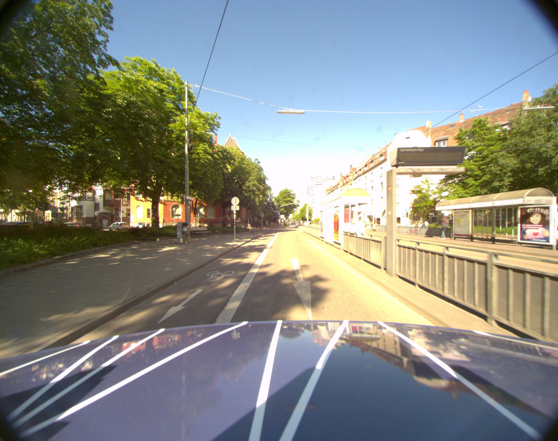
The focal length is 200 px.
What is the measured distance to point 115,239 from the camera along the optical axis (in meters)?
10.5

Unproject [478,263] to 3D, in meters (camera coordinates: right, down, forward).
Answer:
(7.62, 1.58, 7.52)

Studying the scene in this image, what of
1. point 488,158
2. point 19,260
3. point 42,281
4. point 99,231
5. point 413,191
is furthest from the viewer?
point 413,191

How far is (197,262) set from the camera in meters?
7.59

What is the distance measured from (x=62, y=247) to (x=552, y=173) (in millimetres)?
32568

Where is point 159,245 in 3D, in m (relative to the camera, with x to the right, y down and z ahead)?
(-7.25, 1.37, 11.78)

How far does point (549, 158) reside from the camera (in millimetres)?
15512

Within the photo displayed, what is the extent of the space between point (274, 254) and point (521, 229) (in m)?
12.8

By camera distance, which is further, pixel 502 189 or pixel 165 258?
pixel 502 189

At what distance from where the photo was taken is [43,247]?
6.73m

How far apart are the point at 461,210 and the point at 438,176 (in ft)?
34.7

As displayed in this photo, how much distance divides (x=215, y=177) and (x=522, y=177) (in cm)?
3003

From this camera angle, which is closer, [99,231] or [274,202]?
[99,231]

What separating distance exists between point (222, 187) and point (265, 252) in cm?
1255

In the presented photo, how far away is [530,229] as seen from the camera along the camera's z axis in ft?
32.0

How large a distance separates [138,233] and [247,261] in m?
11.5

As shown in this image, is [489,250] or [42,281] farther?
[489,250]

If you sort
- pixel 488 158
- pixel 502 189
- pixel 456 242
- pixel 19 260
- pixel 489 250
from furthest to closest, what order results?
1. pixel 488 158
2. pixel 502 189
3. pixel 456 242
4. pixel 489 250
5. pixel 19 260

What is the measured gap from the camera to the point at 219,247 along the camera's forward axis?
1203cm

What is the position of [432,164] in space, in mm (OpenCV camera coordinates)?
(3638, -1378, 4665)

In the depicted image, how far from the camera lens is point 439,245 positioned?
13.1m

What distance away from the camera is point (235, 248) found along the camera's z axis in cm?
1176

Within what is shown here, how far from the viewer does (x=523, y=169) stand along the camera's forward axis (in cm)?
1747
